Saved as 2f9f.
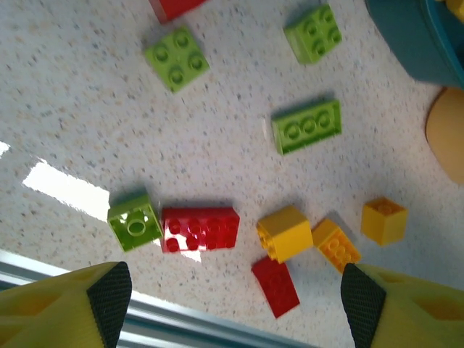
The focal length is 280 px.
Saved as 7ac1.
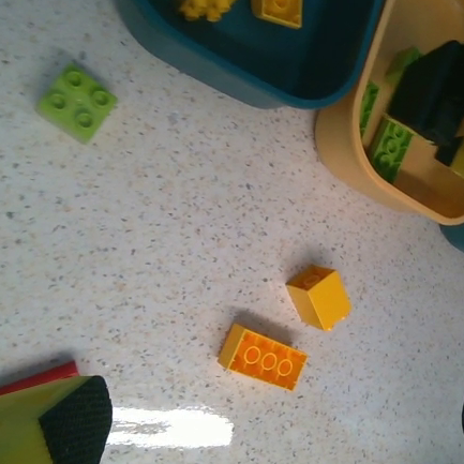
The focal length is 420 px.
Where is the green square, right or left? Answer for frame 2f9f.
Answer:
Left
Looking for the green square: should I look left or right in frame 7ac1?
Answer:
Left
